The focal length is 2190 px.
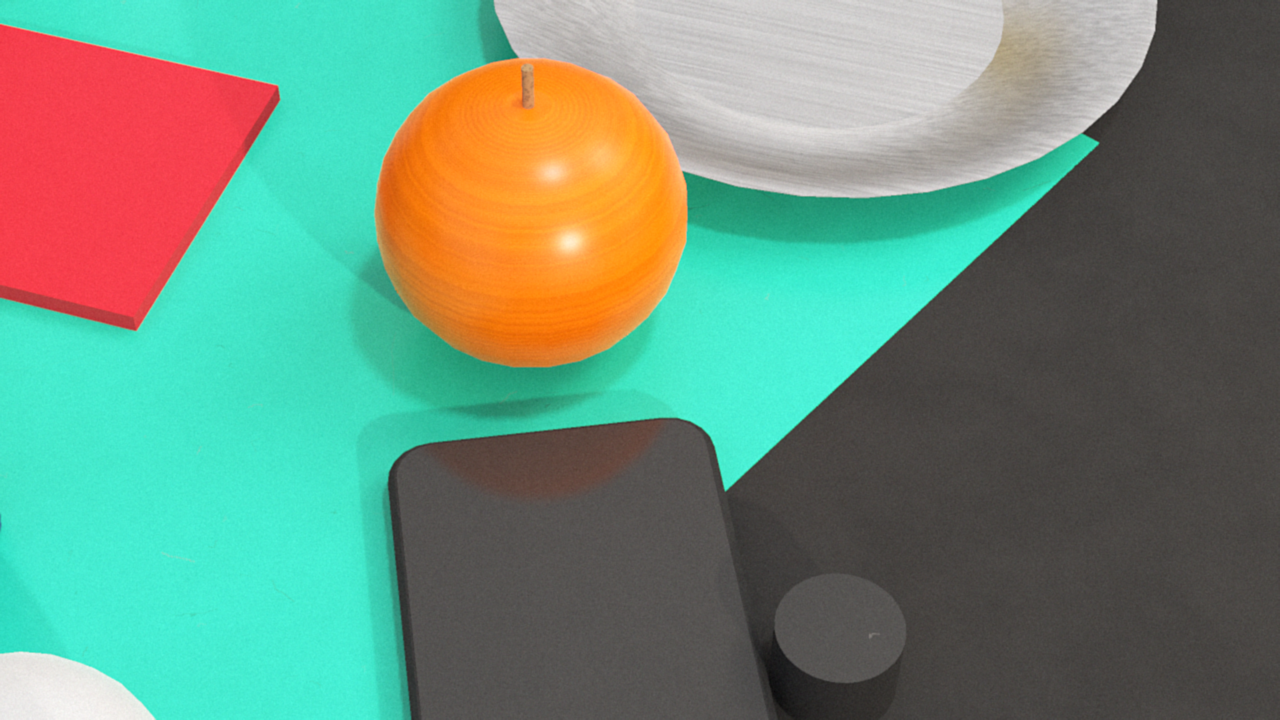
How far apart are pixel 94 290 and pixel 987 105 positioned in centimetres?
21.5

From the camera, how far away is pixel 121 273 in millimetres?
496

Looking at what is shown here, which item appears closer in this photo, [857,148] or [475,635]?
[475,635]

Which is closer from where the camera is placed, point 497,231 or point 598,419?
point 497,231

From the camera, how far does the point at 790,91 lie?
54.2 cm

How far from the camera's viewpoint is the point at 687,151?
1.677ft

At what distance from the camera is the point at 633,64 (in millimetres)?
542

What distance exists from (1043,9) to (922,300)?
0.102 meters

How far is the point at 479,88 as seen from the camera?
456 mm

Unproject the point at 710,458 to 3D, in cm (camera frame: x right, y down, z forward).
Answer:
(1.5, 2.1, 45.9)

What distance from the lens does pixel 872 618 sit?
16.58 inches

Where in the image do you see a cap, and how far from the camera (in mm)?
(836, 649), 416 mm

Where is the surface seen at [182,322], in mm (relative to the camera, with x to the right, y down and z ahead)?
(-103, -8, 493)

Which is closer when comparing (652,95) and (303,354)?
(303,354)

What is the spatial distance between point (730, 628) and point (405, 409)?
93 mm

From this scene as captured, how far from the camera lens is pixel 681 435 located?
1.518 ft

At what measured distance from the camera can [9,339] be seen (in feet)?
1.604

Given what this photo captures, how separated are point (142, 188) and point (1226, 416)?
253mm
